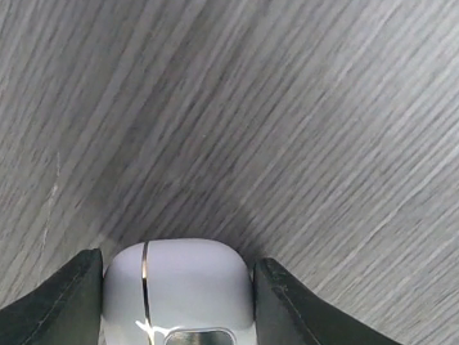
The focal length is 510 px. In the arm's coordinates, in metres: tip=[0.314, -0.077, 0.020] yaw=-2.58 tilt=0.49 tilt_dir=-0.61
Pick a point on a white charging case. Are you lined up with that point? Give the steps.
White charging case: pixel (179, 319)
Where the gripper would land: (177, 270)
Offset right in the image ≈ 0.004 m
Offset up in the image ≈ -0.005 m
Image right, in the arm's axes = (cos(yaw), sin(yaw)) = (cos(-2.58), sin(-2.58)) = (-0.846, -0.533)
Image up, in the arm's axes = (-sin(yaw), cos(yaw)) = (0.533, -0.846)
Move = offset right × image right + offset up × image up = 0.004 × (-0.846, -0.533) + (-0.005) × (0.533, -0.846) = (-0.006, 0.002) m
Goal = tip + move = (0.314, -0.077) + (-0.006, 0.002) = (0.308, -0.075) m
Distance to move = √((-0.006)² + 0.002²) = 0.006 m
Lined up (within 0.02 m)? 0.006 < 0.02, so yes
